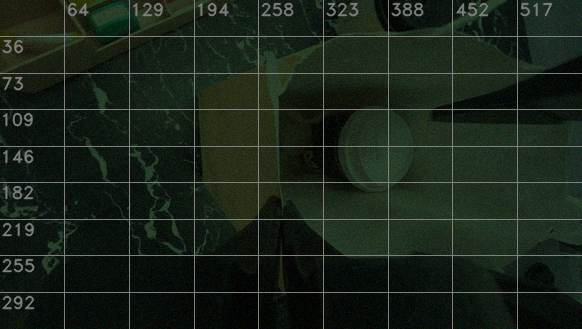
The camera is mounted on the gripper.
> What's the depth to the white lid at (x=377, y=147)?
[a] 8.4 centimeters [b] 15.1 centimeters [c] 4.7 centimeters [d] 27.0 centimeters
[d]
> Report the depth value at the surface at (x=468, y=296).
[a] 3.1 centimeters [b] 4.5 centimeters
[a]
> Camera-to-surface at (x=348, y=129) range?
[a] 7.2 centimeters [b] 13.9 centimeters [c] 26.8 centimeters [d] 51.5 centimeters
[c]
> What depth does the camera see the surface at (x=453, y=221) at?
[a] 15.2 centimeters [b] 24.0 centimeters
[b]
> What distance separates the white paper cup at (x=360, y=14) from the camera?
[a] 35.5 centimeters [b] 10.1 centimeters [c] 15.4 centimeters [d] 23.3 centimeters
[a]
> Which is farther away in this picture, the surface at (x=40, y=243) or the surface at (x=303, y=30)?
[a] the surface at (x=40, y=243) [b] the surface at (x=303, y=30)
[b]
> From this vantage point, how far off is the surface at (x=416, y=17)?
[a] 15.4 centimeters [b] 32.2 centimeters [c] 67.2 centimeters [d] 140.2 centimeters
[b]
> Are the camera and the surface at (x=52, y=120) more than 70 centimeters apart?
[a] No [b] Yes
[a]
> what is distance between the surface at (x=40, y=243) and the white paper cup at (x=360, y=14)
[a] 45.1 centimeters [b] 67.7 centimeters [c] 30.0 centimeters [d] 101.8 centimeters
[a]
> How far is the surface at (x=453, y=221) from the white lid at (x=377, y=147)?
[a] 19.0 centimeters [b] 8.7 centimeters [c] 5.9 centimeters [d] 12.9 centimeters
[b]
